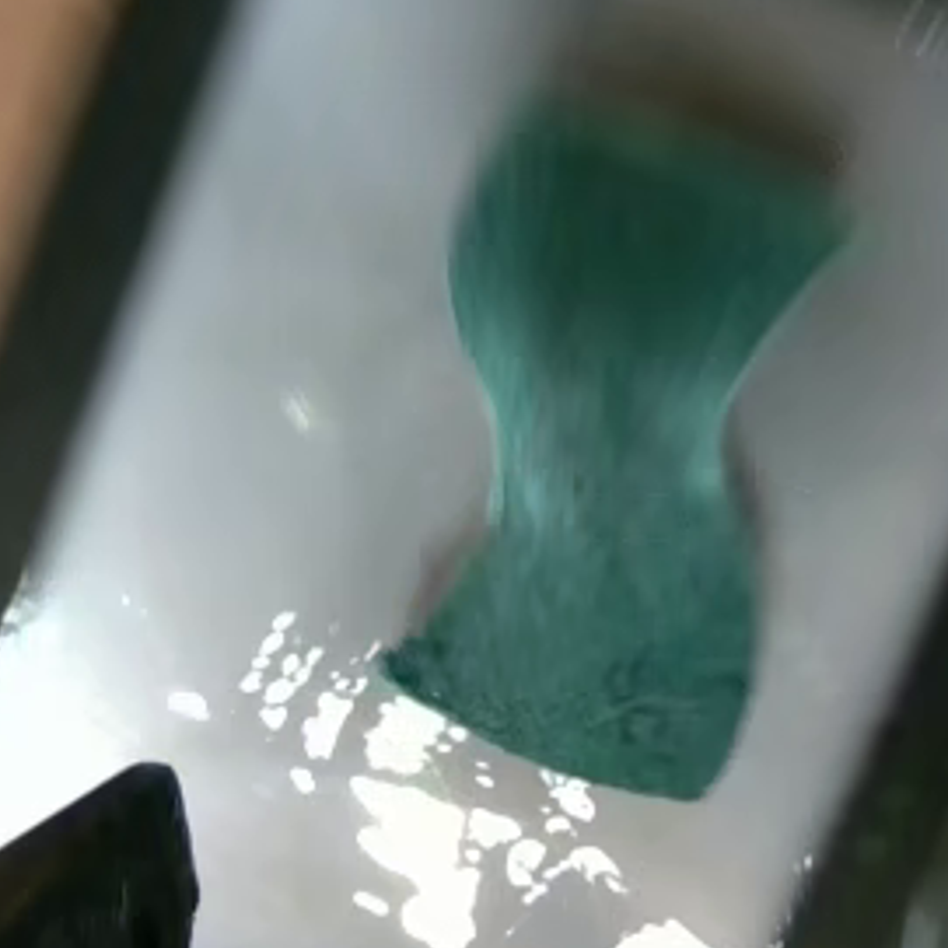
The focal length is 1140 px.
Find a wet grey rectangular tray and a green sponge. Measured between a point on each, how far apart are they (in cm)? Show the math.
Wet grey rectangular tray: at (218, 474), depth ≈ 23.4 cm
Green sponge: at (645, 239), depth ≈ 19.6 cm
Gap in the image plane ≈ 9.6 cm
Depth gap = 23.4 − 19.6 = 3.8 cm
Straight-line distance = √(gap in the image plane² + depth gap²) = √(9.6² + 3.8²) = 10.3 cm
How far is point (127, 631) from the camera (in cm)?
23.8
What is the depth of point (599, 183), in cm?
19.5
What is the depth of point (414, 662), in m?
0.206
